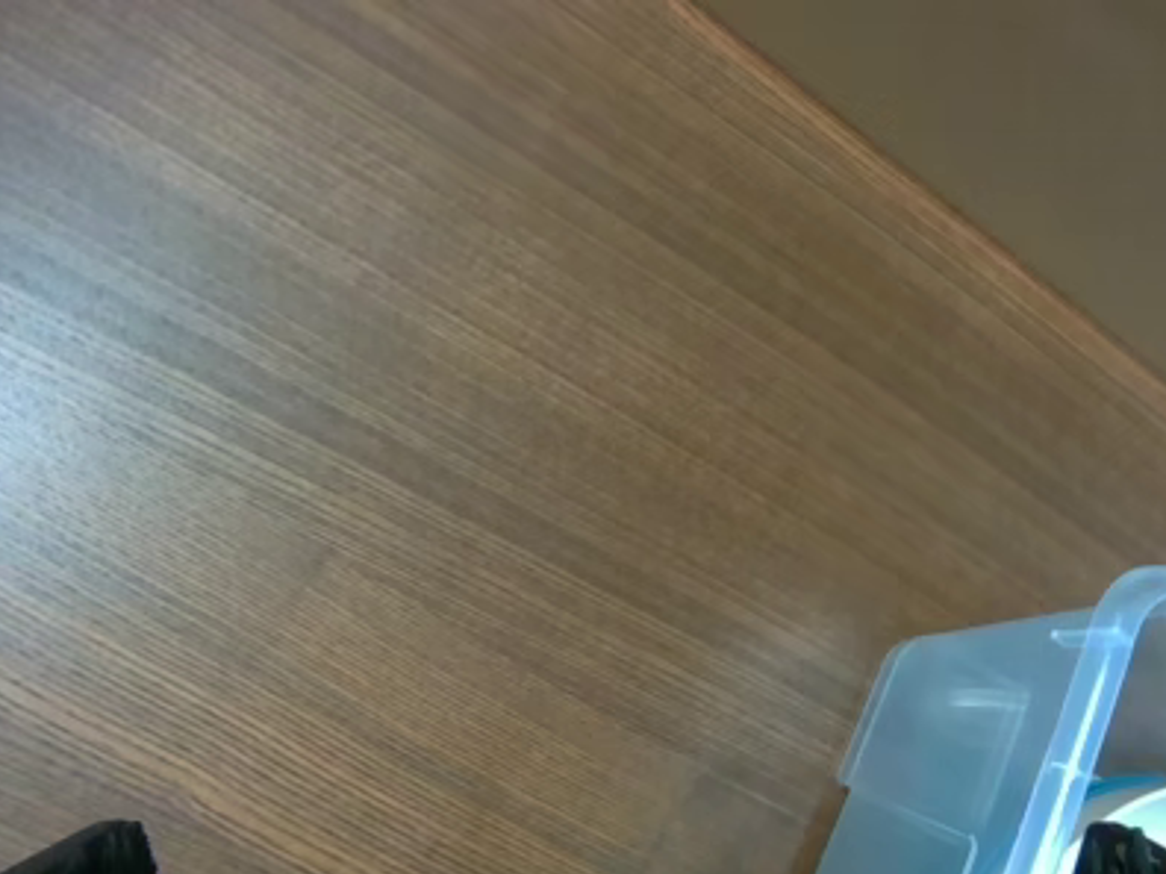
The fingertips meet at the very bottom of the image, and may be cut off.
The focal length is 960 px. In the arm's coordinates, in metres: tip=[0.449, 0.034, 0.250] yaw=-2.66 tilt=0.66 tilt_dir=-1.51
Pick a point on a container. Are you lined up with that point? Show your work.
Container: at (1149, 687)
Spot straight below the gripper: (389, 720)
Error right in the image ≈ 0.255 m
Error up in the image ≈ 0.015 m
Image right, in the arm's axes = (cos(yaw), sin(yaw)) = (cos(-2.66), sin(-2.66)) = (-0.886, -0.463)
Image up, in the arm's axes = (-sin(yaw), cos(yaw)) = (0.463, -0.886)
Move = error right × image right + error up × image up = 0.255 × (-0.886, -0.463) + 0.015 × (0.463, -0.886) = (-0.219, -0.131) m
New position = tip + move = (0.449, 0.034) + (-0.219, -0.131) = (0.230, -0.097) m
Distance to move = √((-0.219)² + (-0.131)²) = 0.255 m
Lined up (within 0.02 m)? 0.255 ≥ 0.02, so no
